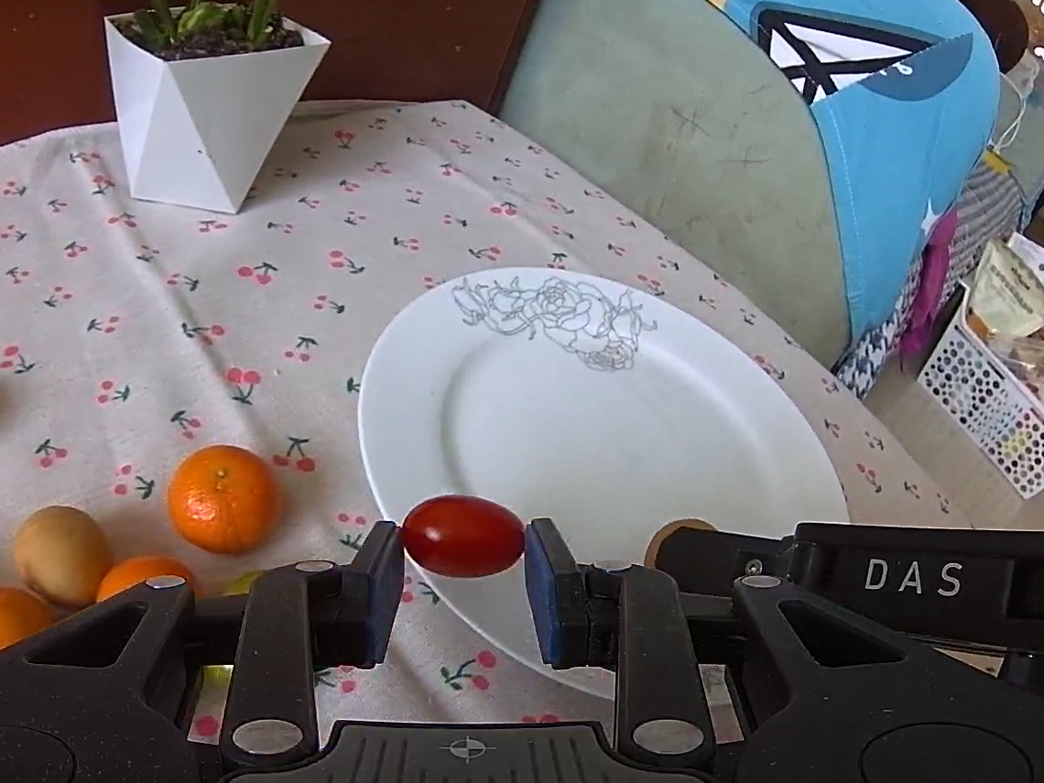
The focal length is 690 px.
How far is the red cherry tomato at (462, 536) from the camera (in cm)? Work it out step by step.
Physical span ≈ 1.8 cm
Opposite edges: (462, 495), (462, 578)
Span in pixels = 578 - 495 = 83 px
Distance = focal length · physical span / span in pixels = 690 · 1.8 / 83 = 15.0 cm
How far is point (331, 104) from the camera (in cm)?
40.6
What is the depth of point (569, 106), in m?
0.482
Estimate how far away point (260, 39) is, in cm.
26.7
